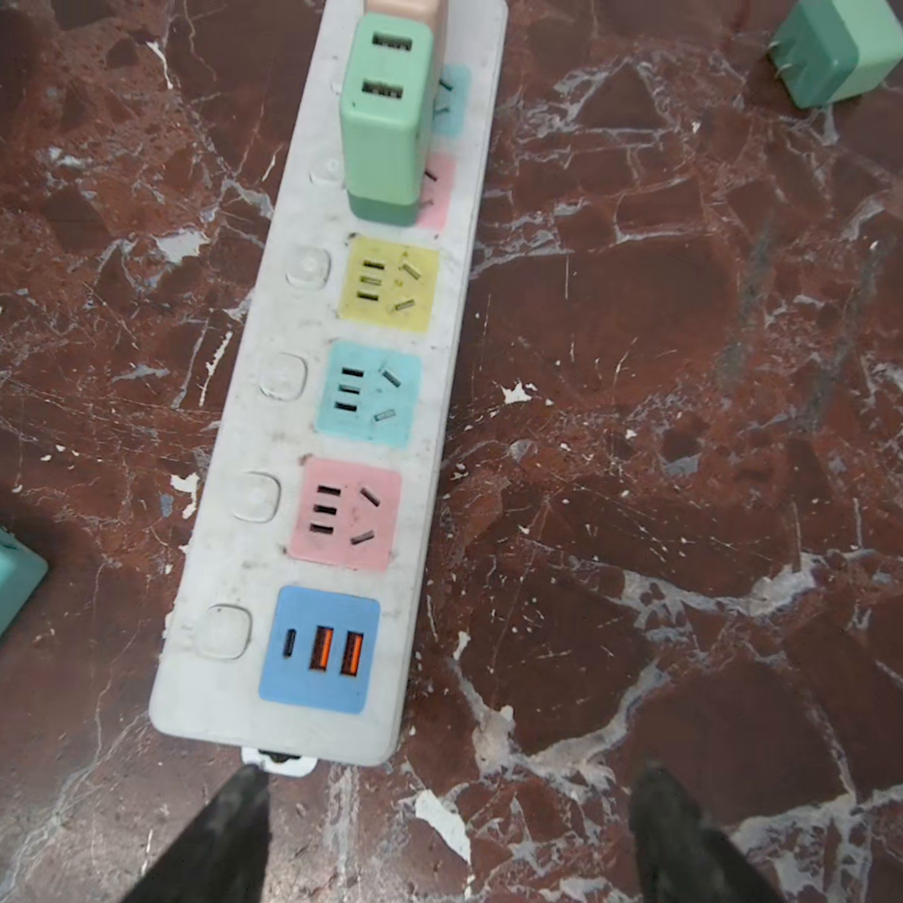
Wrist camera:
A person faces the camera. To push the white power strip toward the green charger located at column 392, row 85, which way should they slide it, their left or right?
left
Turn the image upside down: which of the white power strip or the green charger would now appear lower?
the green charger
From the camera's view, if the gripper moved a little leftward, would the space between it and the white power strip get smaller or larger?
smaller
